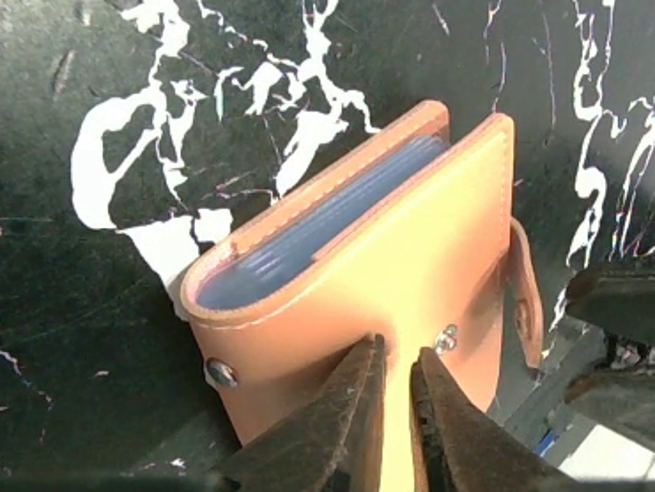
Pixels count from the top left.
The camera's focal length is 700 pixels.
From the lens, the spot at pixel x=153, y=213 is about 4.4 in away.
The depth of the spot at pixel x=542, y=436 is 14.1 in.
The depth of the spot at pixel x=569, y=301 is 6.7 in.
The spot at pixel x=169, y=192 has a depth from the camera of 4.5 in.
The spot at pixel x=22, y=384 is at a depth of 4.3 in.
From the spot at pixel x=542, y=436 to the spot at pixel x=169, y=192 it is 12.0 in.
